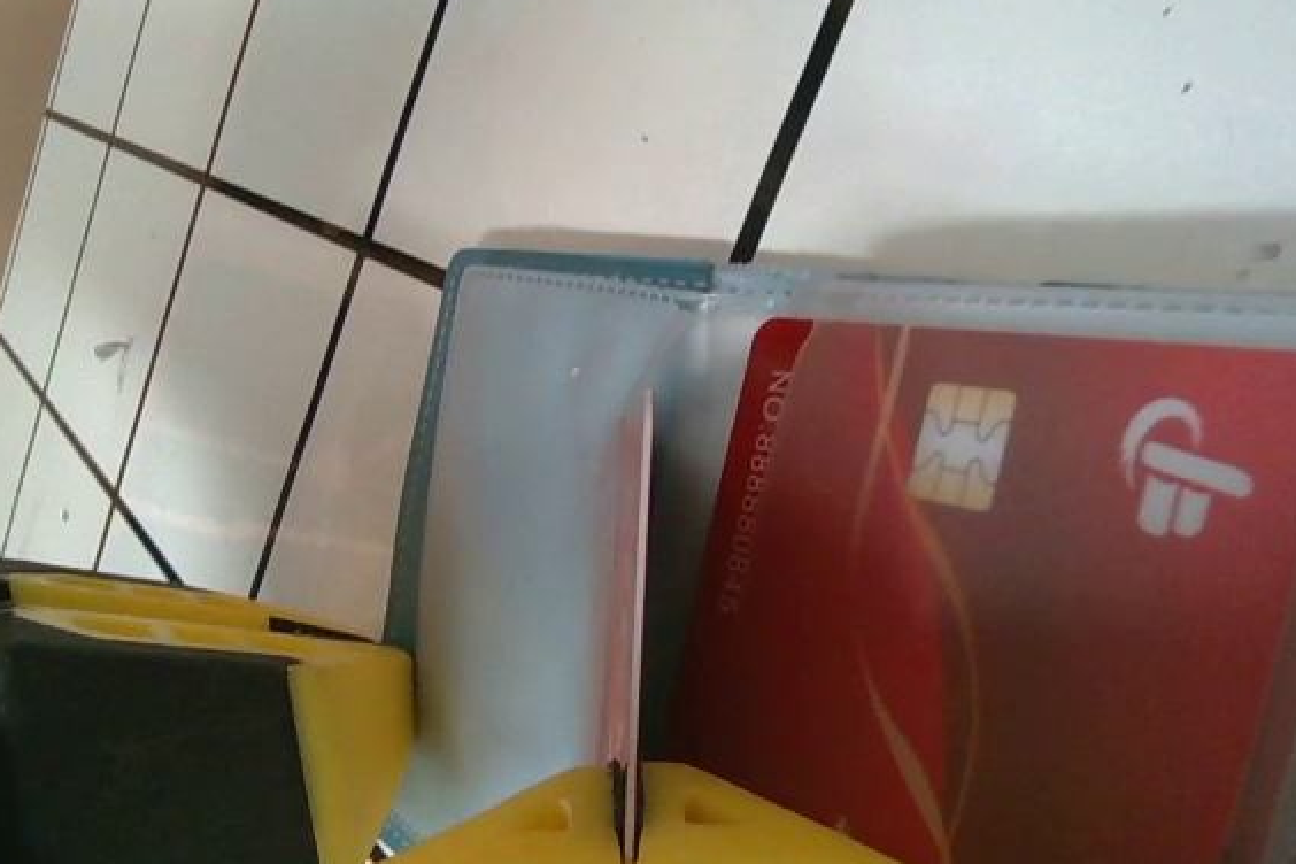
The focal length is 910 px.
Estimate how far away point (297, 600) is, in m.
0.195
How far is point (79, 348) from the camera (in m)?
0.321
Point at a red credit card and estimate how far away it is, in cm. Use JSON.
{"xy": [1003, 559], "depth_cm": 8.2}
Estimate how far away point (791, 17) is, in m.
0.124
